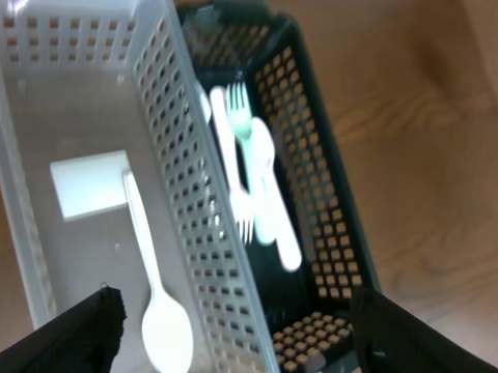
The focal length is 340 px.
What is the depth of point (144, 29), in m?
0.26
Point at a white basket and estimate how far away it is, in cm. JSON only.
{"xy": [84, 76], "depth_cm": 28.8}
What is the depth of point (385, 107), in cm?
50.1
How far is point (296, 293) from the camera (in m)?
0.34
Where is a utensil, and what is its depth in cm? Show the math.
Location: (242, 201)
Edges: (213, 88), (251, 240)
Span in pixels = √((251 − 213)² + (240 − 88)²) = 157 px
Actual span ≈ 15.3 cm
Distance = focal length × actual span / span in pixels = 340 × 15.3 / 157 = 33.1 cm
